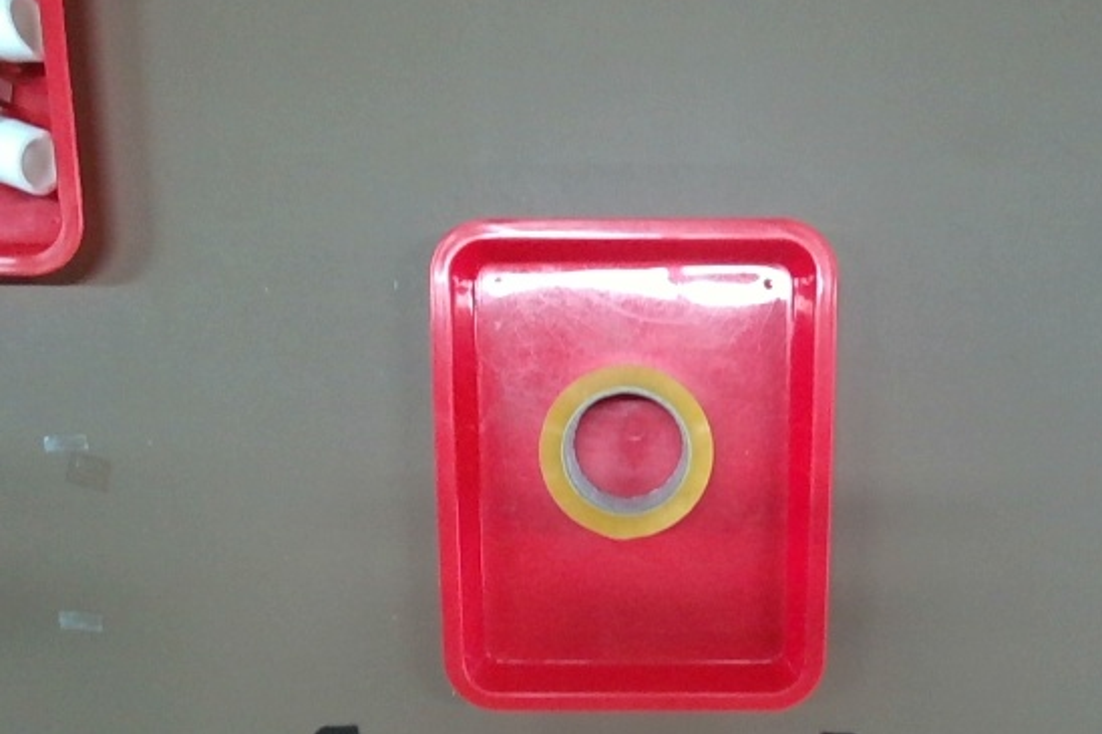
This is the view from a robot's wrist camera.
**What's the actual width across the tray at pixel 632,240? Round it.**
Roughly 0.26 meters.

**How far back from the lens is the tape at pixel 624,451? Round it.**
Roughly 0.55 meters.

